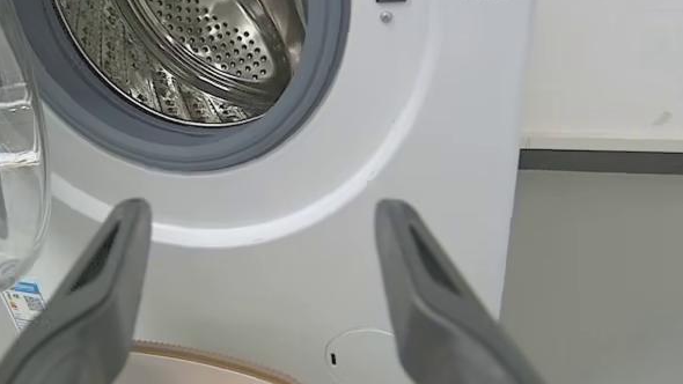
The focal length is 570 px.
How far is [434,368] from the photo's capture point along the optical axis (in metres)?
0.087

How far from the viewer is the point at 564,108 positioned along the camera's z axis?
1.076m

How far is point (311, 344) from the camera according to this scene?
635 mm

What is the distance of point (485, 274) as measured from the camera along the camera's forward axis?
1.779 ft

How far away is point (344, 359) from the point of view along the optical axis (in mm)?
640

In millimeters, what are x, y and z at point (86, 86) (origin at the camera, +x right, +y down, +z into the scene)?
(-276, -115, 581)

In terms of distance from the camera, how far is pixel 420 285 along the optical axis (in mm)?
91

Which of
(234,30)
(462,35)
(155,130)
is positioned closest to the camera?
(462,35)

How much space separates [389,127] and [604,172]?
0.759 metres

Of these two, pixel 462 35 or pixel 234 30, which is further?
pixel 234 30

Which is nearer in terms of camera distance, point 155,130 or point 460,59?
point 460,59

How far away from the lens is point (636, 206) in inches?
40.41

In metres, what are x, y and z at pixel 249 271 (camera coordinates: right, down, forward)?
(-0.098, 0.082, 0.590)

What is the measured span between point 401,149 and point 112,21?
0.587 m

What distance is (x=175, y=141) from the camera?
0.563 meters

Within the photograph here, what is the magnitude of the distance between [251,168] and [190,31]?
17.45 inches

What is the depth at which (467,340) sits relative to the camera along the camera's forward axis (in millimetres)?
82

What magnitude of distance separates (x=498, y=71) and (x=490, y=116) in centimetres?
3.6

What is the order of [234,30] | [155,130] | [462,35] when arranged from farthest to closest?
[234,30] > [155,130] > [462,35]

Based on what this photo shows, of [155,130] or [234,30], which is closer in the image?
[155,130]

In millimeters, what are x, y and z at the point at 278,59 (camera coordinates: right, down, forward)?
(-101, -208, 887)

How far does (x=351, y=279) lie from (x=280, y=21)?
1.499 ft

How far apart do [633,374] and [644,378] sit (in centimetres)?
1.1
